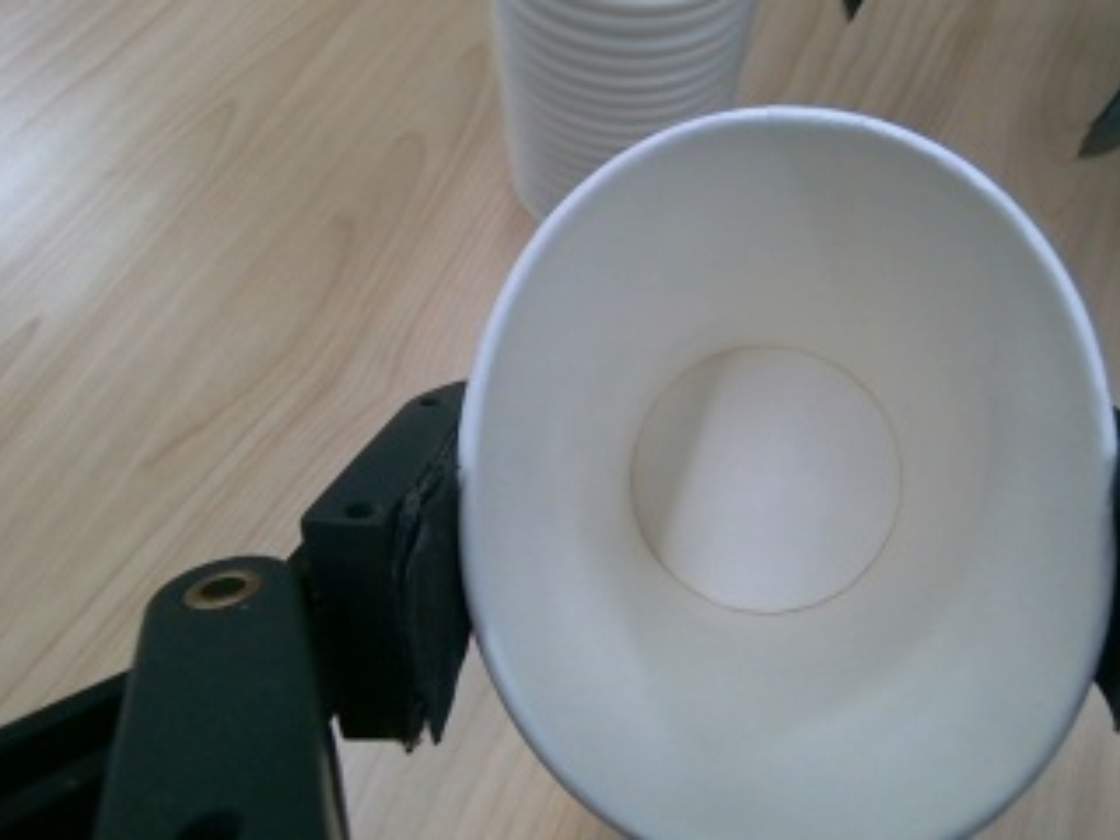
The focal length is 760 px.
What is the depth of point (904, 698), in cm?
9.2
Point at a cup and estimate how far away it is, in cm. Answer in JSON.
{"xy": [771, 474], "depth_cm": 13.3}
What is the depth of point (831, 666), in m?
0.10
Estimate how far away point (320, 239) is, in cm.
24.8
